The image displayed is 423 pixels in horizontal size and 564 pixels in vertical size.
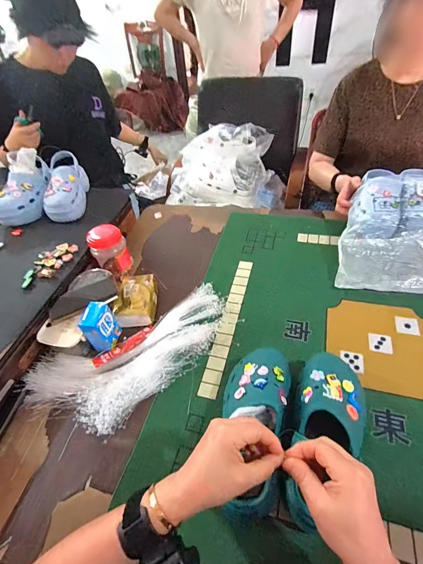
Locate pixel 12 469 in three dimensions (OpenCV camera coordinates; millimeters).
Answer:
(-367, 346, 542)

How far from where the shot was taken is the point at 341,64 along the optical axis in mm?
1980

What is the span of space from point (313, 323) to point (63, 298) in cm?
60.2

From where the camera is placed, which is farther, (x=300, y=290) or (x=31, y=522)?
(x=300, y=290)

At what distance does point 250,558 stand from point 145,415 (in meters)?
0.28

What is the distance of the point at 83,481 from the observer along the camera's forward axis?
1.685ft

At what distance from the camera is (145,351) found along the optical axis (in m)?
0.65

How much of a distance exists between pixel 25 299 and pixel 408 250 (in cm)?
92.5

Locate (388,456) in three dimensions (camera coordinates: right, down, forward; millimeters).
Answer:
(293, 289, 488)

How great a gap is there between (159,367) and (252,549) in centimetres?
33.4

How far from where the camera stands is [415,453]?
0.48 m

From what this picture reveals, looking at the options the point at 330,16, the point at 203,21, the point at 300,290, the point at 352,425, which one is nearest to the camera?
the point at 352,425

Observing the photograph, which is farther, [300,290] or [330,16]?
[330,16]

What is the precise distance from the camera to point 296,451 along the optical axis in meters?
0.33

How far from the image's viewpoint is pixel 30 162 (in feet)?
3.05

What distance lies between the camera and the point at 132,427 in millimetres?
564

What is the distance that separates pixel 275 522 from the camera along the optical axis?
44.0 centimetres

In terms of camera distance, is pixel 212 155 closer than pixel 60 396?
No

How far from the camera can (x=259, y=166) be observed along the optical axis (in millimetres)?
1258

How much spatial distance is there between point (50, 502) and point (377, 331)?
2.316 ft

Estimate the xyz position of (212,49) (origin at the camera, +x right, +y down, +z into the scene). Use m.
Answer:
(0.005, -1.123, 1.422)

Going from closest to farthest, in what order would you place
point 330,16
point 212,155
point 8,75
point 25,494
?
point 25,494 → point 8,75 → point 212,155 → point 330,16

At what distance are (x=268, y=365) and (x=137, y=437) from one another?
0.28 m
